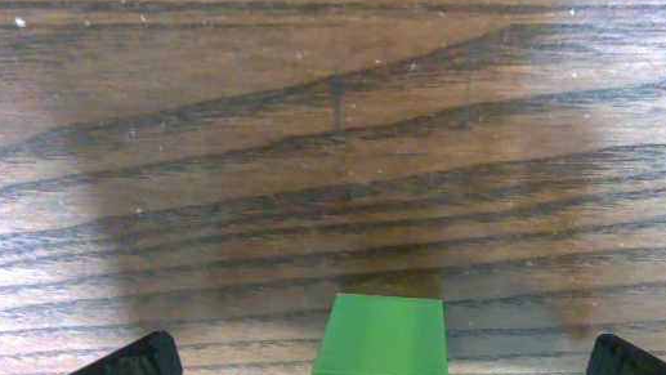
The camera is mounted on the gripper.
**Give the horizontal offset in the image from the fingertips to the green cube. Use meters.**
Left 0.001 meters.

